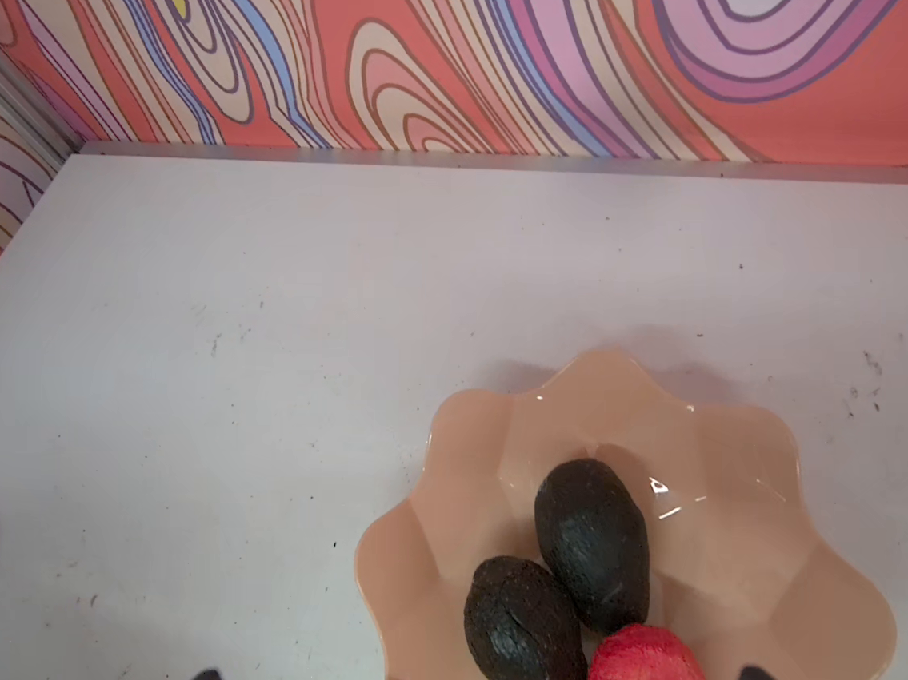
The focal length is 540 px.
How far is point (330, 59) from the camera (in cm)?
49.4
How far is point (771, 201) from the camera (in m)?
0.426
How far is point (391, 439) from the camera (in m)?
0.395
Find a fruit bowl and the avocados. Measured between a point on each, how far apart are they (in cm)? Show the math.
Fruit bowl: pixel (771, 579), depth ≈ 28.3 cm
Avocados: pixel (595, 547), depth ≈ 28.0 cm
Offset in the image plane ≈ 9.5 cm
Depth offset = 28.3 - 28.0 = 0.3 cm
Distance = sqrt(offset in the image plane^2 + depth offset^2) = sqrt(9.5^2 + 0.3^2) = 9.5 cm
